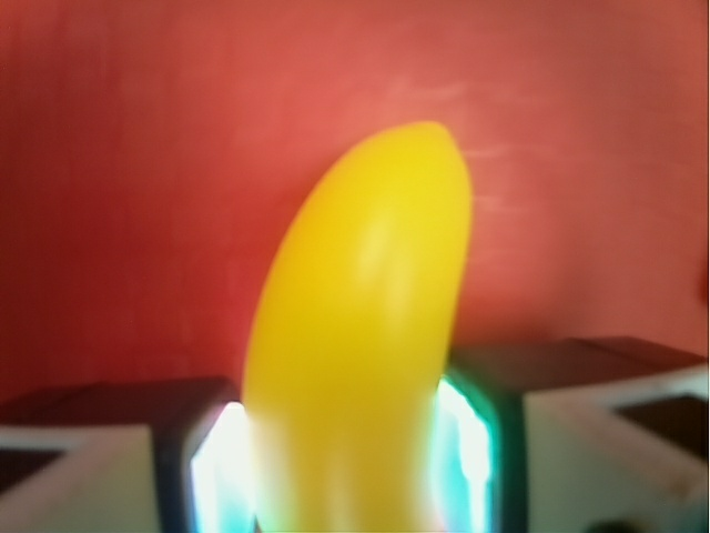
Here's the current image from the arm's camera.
Query: How far away from the viewer does the spot at pixel (49, 263) sit?
A. 0.07 metres
B. 0.18 metres
C. 0.11 metres
D. 0.04 metres
Result: A.
Query: Could you estimate how far the spot at pixel (651, 251) is from the camera?
A. 0.07 metres
B. 0.11 metres
Result: A.
Query: depth of the spot at pixel (28, 23)
A. 0.02 metres
B. 0.03 metres
C. 0.06 metres
Result: C.
Query: What is the direct line distance between the spot at pixel (651, 251) and the spot at pixel (146, 192)?
A. 0.10 metres
B. 0.02 metres
C. 0.05 metres
Result: A.
Query: Estimate the distance from the camera to the spot at pixel (56, 111).
A. 0.24 metres
B. 0.06 metres
C. 0.12 metres
D. 0.48 metres
Result: B.
